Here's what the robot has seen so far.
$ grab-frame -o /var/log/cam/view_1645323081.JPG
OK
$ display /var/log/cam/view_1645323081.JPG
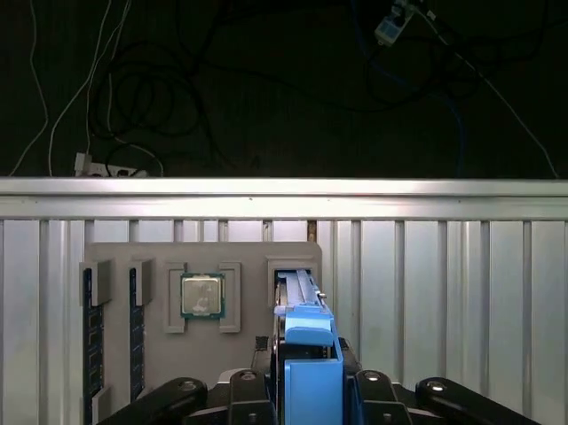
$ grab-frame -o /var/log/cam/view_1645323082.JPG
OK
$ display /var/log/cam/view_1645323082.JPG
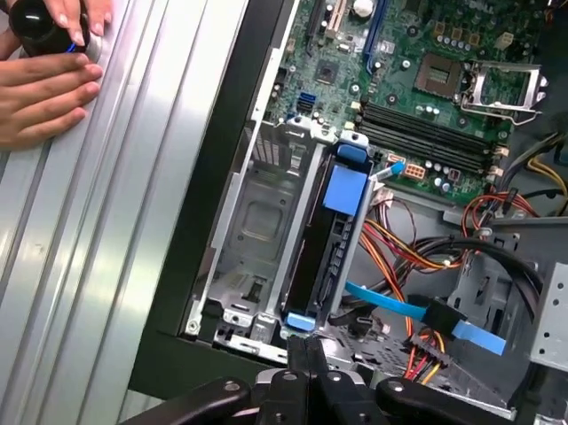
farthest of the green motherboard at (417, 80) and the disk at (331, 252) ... The green motherboard.
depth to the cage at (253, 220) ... 14.7 in.
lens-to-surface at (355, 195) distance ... 8.5 in.
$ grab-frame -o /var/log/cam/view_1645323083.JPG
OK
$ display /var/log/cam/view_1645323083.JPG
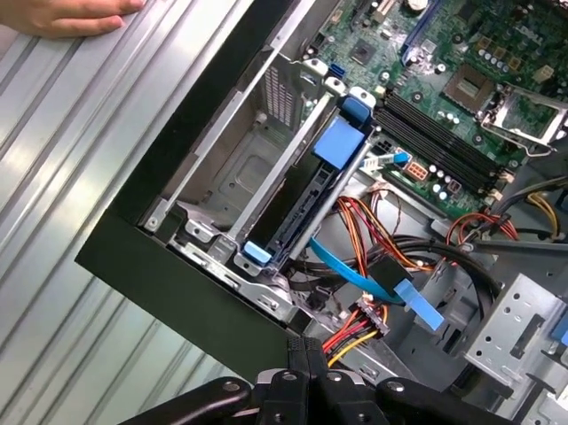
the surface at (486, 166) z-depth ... 14.0 in.
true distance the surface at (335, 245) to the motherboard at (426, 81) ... 7.8 in.
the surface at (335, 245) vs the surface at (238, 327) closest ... The surface at (238, 327).
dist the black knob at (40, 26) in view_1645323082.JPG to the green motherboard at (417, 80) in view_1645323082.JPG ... 14.8 in.
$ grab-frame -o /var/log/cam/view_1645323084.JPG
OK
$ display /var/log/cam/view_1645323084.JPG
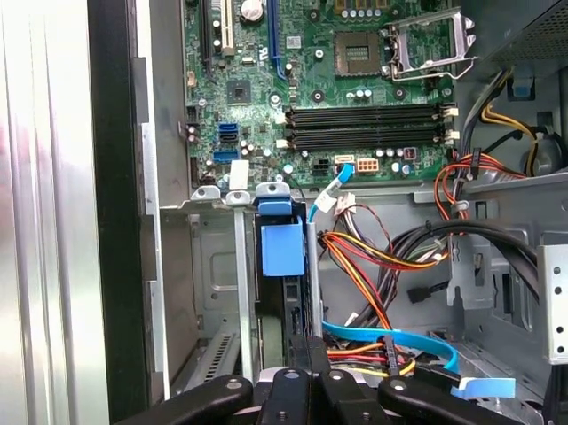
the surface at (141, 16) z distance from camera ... 6.8 in.
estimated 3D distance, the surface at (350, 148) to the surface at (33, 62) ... 12.7 in.
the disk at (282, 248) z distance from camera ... 7.2 in.
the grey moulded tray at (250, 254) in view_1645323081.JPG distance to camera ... 12.1 in.
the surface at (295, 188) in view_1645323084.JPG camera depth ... 13.1 in.
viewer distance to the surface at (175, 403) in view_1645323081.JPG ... 3.6 in.
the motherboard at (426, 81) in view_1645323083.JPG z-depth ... 14.4 in.
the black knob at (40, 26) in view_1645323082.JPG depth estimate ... 13.1 in.
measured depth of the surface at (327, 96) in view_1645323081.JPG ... 45.3 in.
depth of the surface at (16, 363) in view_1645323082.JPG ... 14.5 in.
